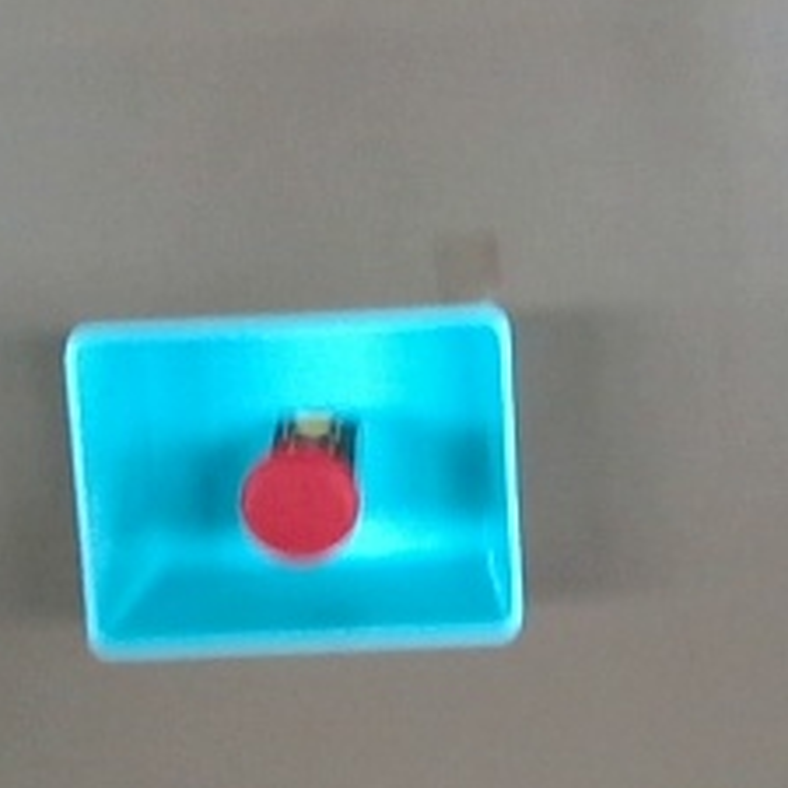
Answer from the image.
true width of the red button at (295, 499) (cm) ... 3.7
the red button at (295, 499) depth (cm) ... 43.6
